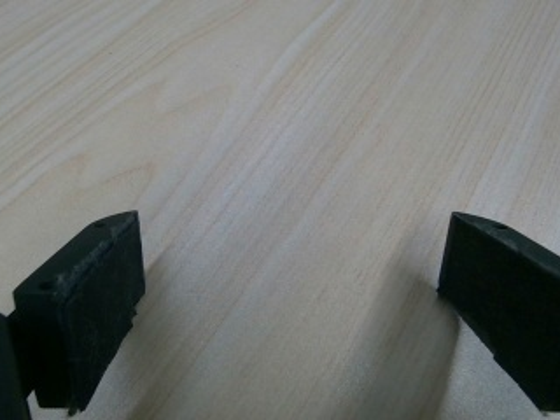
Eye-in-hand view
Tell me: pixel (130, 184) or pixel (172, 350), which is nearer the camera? pixel (172, 350)
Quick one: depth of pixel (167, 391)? 9.0 cm
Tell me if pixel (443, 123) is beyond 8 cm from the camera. yep
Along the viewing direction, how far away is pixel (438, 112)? 13.7 cm
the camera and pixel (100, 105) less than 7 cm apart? nope
